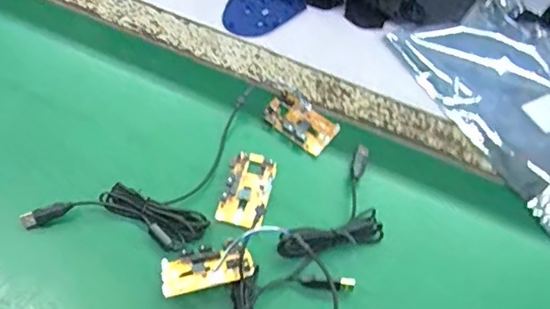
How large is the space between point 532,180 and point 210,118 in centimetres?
35.2

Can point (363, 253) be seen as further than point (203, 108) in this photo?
No

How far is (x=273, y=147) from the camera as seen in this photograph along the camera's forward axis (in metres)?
0.546

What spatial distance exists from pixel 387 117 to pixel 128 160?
287 mm

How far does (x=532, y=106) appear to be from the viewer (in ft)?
1.925

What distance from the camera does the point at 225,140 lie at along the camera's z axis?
0.543 metres

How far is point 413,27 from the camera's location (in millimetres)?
645

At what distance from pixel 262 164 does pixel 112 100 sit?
0.176 metres

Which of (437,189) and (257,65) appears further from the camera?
(257,65)

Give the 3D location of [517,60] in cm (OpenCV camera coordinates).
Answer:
(29.2, -11.3, 60.8)

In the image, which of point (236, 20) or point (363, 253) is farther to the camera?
point (236, 20)

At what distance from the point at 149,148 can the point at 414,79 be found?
0.322m

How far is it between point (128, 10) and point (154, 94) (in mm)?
145

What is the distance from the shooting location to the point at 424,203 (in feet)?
1.667

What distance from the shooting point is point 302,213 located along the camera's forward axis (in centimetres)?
50.4

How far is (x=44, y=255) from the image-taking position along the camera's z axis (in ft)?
1.532

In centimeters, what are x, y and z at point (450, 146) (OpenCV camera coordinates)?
(19.5, -0.9, 56.2)

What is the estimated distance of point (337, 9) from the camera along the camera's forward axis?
660mm

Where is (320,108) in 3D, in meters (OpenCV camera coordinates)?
(0.051, -0.052, 0.570)

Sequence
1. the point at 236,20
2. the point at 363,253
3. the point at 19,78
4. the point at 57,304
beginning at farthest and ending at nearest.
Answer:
the point at 236,20 → the point at 19,78 → the point at 363,253 → the point at 57,304

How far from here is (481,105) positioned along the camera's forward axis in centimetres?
58.5

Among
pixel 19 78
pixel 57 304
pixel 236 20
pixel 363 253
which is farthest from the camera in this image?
pixel 236 20

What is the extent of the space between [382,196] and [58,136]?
1.117ft
